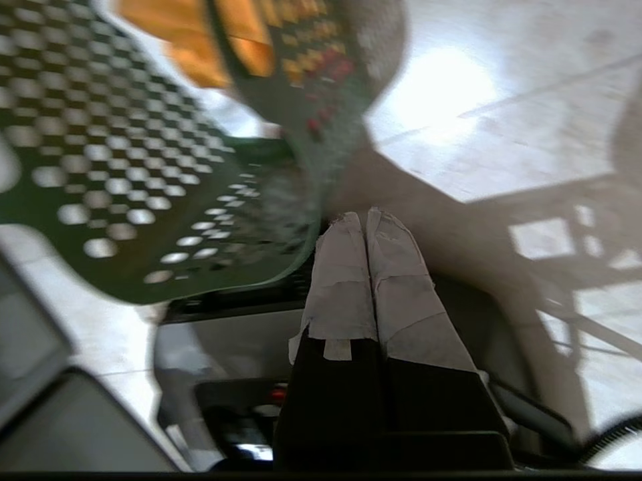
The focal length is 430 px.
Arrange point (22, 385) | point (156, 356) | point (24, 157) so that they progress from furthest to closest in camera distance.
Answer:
point (22, 385), point (156, 356), point (24, 157)

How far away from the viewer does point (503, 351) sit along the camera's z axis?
565 mm

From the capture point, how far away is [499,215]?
0.577 metres

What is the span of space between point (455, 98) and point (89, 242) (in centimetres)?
43.2

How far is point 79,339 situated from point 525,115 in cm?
107.8

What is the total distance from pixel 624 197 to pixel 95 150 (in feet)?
2.013

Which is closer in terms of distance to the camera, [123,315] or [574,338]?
[574,338]

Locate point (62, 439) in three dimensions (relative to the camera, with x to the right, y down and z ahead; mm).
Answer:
(-612, 471, 1019)

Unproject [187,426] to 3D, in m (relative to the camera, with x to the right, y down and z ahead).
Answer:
(-0.188, 0.261, 0.606)

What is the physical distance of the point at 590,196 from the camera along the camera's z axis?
53.8 centimetres

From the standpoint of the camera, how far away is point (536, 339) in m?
0.663

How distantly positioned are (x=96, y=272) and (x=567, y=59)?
532 mm

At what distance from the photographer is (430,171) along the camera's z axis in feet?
1.895

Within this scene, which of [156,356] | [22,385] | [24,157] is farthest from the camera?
[22,385]

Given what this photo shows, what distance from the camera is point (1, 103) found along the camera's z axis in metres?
0.379

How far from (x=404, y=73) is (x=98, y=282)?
406 millimetres

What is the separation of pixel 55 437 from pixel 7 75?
3.062ft

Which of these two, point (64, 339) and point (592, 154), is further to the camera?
point (64, 339)

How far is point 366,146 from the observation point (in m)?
0.589

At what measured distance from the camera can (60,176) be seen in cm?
40.8

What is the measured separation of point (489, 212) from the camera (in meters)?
0.578

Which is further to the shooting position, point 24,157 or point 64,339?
point 64,339

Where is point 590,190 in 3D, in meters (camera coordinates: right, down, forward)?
(0.338, -0.063, 0.535)
